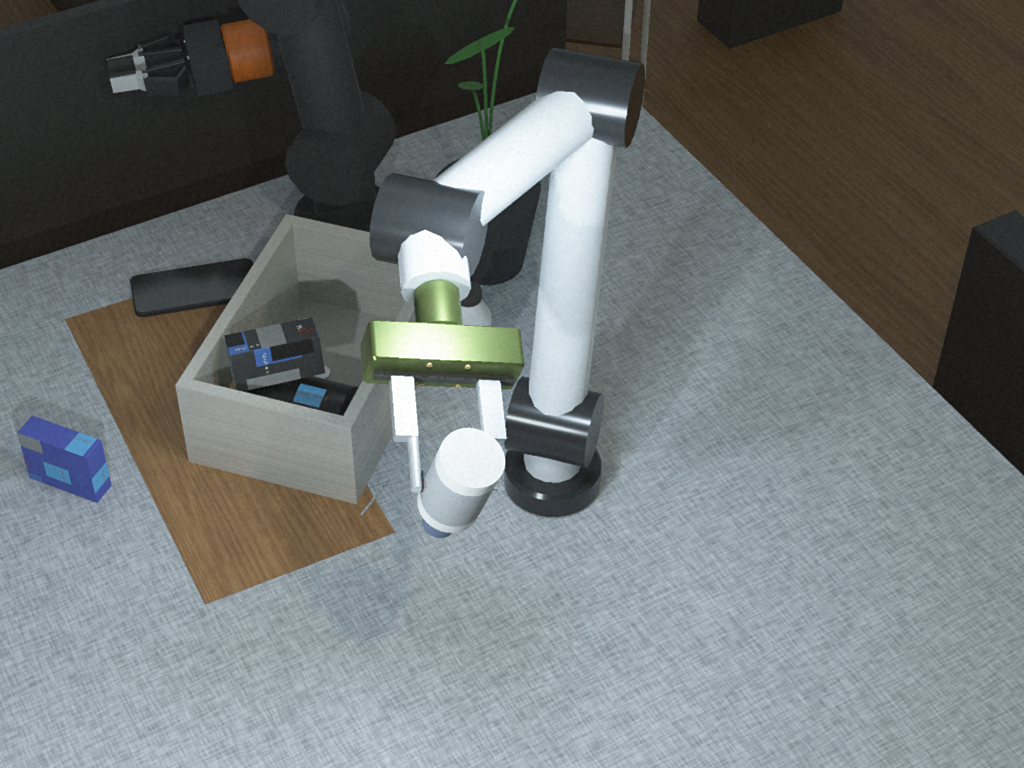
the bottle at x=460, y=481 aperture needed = 0.05m
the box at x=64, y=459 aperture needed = 0.10m
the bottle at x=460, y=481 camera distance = 1.43m
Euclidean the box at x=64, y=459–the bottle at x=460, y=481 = 0.64m
